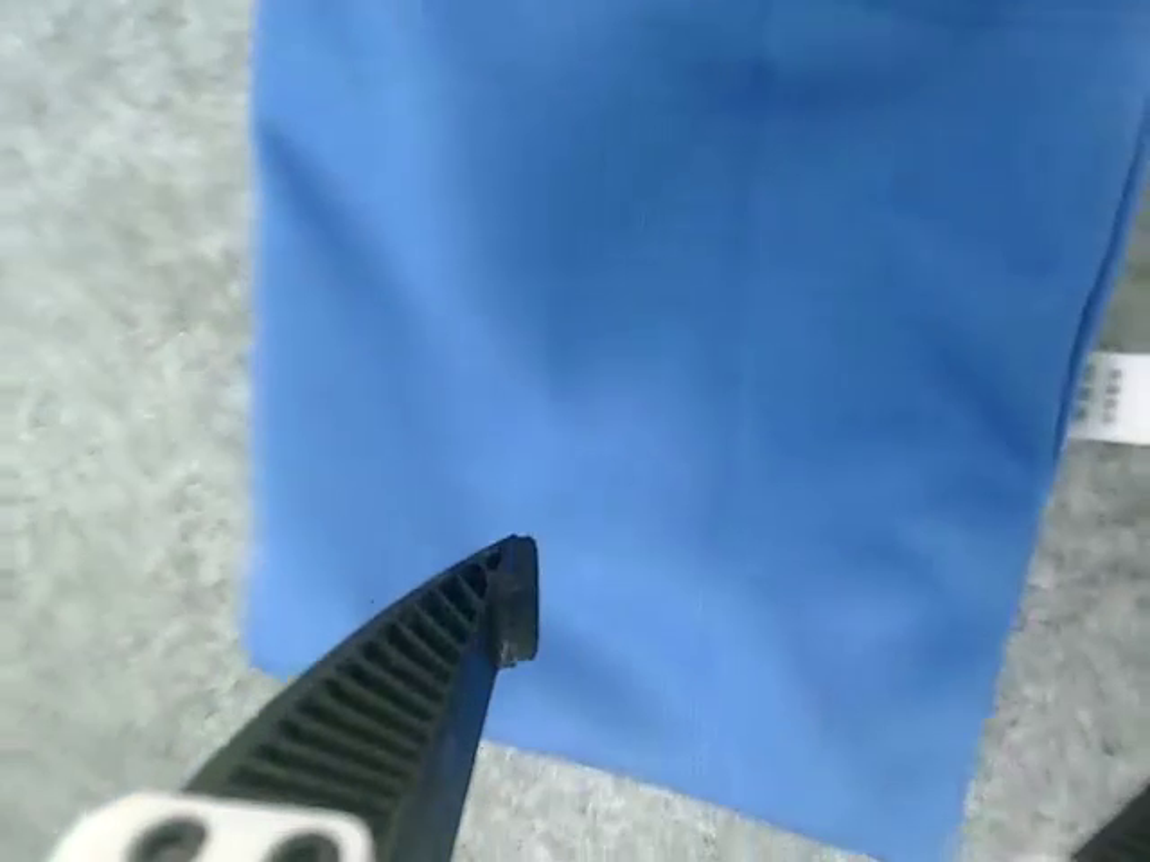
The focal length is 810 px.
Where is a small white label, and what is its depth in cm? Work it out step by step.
Location: (1114, 397)
Edges: (1108, 441), (1112, 353)
Apparent size = sqrt((1112 - 1108)^2 + (441 - 353)^2) = 88 px
Physical size: about 1.6 cm
Distance = focal length * physical size / apparent size = 810 * 1.6 / 88 = 14.7 cm
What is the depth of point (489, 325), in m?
0.169
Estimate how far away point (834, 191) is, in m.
0.147
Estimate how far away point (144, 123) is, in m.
0.179
